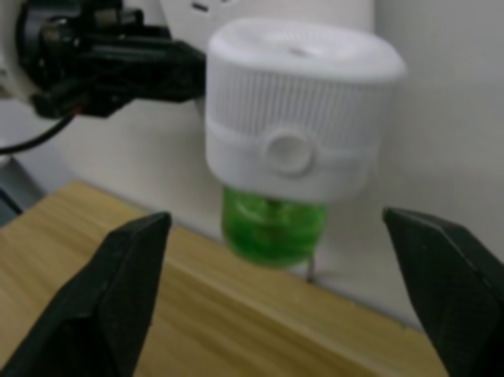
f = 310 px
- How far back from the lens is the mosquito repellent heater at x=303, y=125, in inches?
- 3.2 in.
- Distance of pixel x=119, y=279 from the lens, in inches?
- 2.6 in.
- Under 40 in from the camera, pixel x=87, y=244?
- Yes.
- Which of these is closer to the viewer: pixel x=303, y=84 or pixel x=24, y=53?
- Pixel x=303, y=84.
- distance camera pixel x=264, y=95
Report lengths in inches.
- 3.1 in.
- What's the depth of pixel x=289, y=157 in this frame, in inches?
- 3.3 in.
